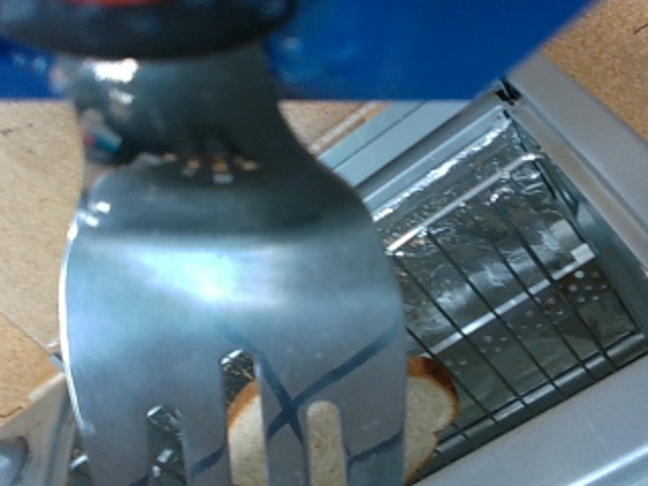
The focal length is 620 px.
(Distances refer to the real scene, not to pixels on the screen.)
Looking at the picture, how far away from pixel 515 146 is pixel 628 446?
160 mm

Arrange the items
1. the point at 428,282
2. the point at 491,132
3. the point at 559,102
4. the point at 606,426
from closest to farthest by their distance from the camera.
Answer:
the point at 606,426
the point at 559,102
the point at 491,132
the point at 428,282

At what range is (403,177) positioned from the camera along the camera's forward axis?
298 millimetres

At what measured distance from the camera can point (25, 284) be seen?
40.7 centimetres

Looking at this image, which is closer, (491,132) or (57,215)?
(491,132)

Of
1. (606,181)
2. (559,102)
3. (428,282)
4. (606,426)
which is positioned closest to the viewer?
(606,426)

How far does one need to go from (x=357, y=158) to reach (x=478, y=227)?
79 mm

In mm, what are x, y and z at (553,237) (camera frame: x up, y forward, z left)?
(1, 341, -121)

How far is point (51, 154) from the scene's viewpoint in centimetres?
36.2

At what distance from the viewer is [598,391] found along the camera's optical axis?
0.188 meters

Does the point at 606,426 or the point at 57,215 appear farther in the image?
the point at 57,215

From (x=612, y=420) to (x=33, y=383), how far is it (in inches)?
16.12

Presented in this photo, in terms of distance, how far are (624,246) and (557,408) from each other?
0.060 m

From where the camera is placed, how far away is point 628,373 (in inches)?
7.30

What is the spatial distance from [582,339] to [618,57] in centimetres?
16.6

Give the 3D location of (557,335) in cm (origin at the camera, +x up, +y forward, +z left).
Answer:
(-5.5, 36.0, -12.9)

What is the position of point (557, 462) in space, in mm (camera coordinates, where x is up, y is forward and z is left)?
(-66, 185, -67)

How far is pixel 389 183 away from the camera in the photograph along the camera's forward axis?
0.300 m

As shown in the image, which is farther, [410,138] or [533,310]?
[533,310]

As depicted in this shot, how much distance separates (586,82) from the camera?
0.373 meters

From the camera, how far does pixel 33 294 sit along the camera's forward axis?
41.2 cm

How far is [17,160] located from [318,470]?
0.244 m

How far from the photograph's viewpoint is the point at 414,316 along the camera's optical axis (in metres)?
0.349
